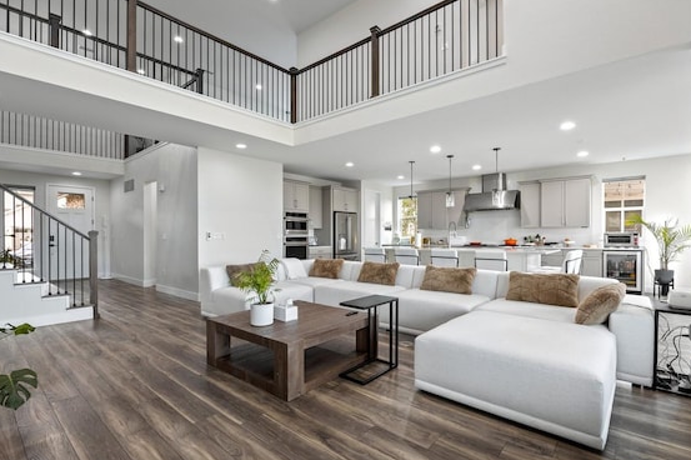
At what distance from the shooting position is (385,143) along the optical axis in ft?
18.2

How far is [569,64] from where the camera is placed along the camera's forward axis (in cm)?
312

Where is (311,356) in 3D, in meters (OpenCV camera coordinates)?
(-0.32, 1.22, 3.31)

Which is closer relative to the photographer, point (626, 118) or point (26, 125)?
point (626, 118)

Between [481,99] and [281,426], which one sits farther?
[481,99]

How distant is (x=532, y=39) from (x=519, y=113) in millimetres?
982

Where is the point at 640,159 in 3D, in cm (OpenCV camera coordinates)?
(592, -141, 694)

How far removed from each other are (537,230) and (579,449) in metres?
7.05

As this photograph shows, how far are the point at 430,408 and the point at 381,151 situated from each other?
462cm

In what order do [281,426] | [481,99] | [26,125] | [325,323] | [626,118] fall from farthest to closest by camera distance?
[26,125]
[626,118]
[481,99]
[325,323]
[281,426]

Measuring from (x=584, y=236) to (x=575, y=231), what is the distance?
194mm

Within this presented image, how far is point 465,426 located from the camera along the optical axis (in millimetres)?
2151

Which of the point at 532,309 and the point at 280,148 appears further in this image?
the point at 280,148

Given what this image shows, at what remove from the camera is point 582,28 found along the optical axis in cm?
306

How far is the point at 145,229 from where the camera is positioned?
791 centimetres

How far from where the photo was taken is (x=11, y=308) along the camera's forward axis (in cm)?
454

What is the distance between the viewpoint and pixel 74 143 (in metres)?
8.32

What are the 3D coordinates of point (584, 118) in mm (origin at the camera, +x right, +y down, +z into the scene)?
(3031, -1416, 4405)

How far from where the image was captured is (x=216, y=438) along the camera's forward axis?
2.06 metres

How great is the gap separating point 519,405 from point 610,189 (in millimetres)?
7250

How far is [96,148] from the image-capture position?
859 cm

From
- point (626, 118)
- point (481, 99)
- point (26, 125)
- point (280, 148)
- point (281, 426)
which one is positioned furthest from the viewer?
point (26, 125)

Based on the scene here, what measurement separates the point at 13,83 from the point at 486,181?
8471mm
